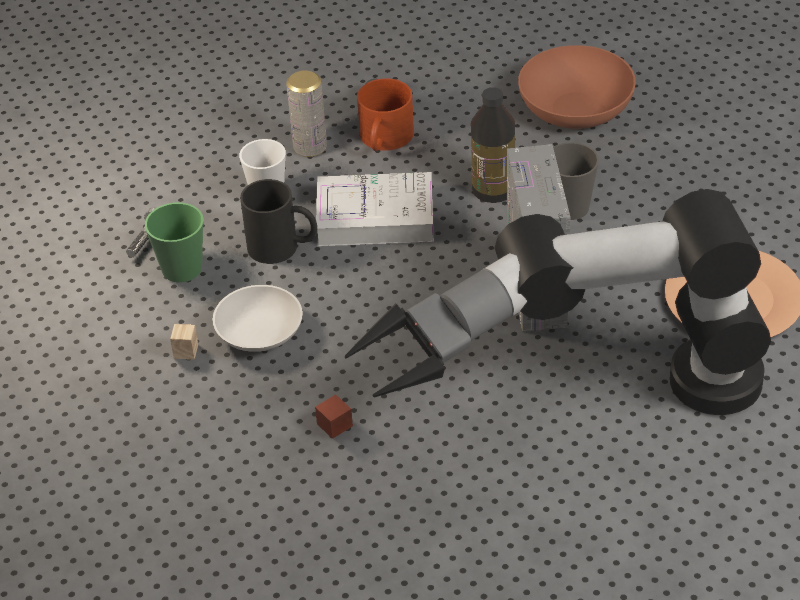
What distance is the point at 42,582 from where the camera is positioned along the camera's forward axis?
236.8 cm

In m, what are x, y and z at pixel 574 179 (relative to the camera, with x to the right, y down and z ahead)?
(0.254, -0.175, 2.740)

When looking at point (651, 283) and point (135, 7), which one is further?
point (135, 7)

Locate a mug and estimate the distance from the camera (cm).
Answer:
(272, 221), 271.3 cm

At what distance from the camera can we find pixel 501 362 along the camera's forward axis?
2.606 m

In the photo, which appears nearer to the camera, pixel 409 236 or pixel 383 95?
pixel 409 236

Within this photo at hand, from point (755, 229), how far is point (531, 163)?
0.403 meters

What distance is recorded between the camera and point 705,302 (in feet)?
7.896

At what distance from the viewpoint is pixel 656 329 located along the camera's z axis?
263.9cm

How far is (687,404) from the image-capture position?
2526 mm

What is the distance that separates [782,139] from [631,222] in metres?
0.308

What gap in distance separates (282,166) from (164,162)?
233mm

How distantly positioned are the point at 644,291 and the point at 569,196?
188 mm

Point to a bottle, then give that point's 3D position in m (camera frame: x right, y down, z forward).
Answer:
(491,147), at (0.134, -0.224, 2.770)

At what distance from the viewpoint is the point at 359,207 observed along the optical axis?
9.176 feet

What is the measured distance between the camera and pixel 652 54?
3.091 m

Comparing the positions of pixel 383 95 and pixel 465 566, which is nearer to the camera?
pixel 465 566

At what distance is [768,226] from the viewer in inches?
109.49

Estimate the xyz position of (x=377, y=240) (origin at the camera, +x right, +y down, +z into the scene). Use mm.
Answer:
(-33, -88, 2788)
